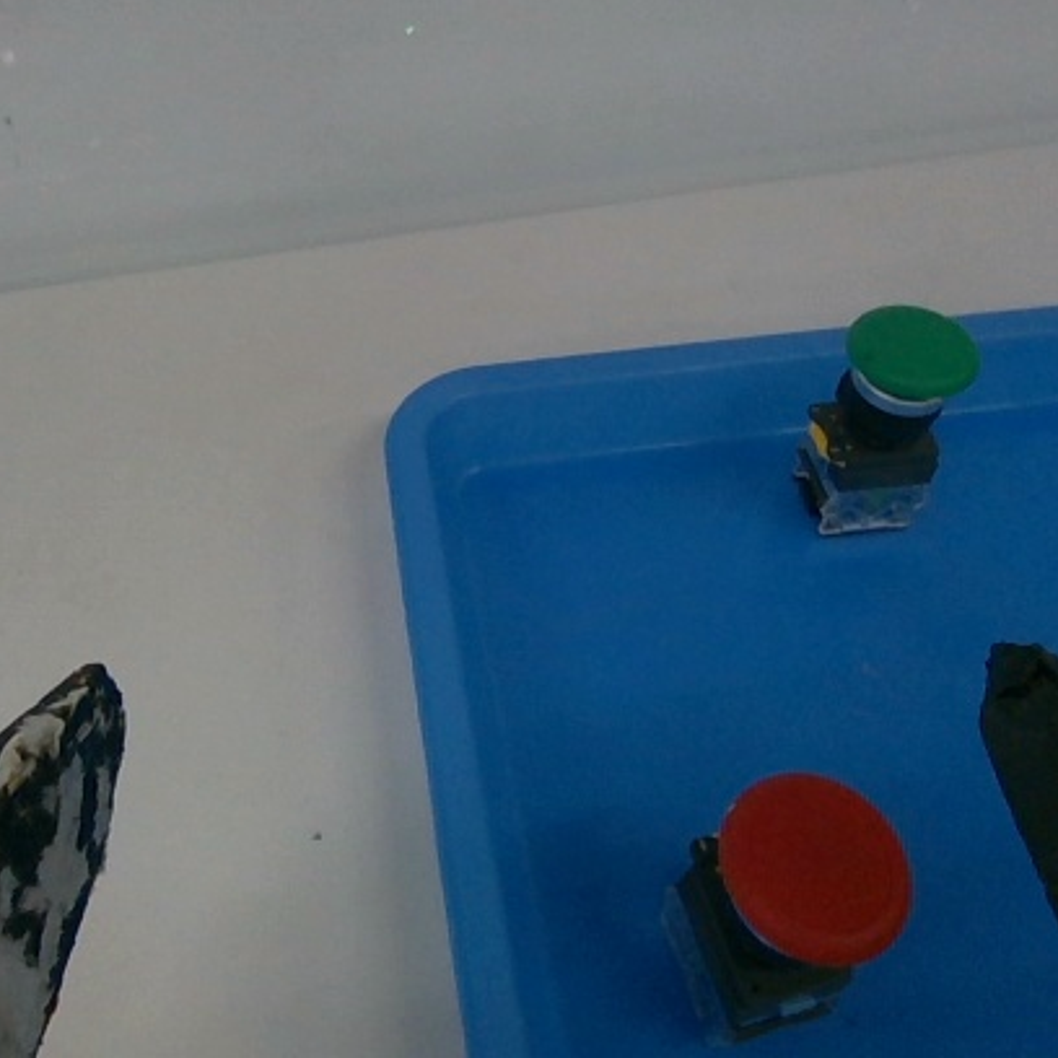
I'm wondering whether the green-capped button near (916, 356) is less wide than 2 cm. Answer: No.
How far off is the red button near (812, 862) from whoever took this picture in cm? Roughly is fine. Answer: Its depth is about 21 cm.
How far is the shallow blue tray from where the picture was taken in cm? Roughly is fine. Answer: 33 cm from the camera.
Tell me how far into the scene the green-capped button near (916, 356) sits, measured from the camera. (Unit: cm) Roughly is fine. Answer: Maybe 31 cm.
